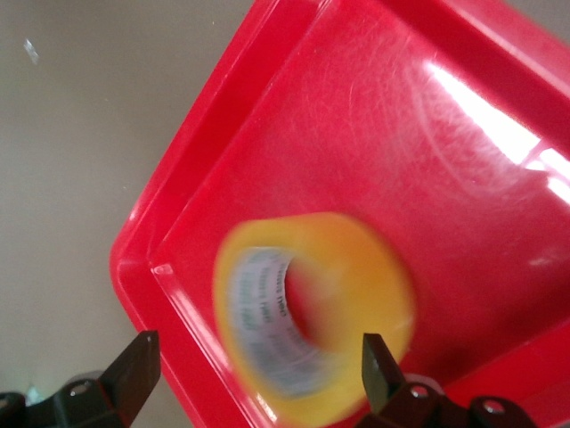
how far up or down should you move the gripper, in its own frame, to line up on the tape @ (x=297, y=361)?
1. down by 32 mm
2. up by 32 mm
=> 1
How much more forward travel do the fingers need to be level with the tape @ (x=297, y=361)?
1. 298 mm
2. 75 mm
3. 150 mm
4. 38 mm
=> 4
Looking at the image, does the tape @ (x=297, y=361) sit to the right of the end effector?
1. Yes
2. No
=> 1
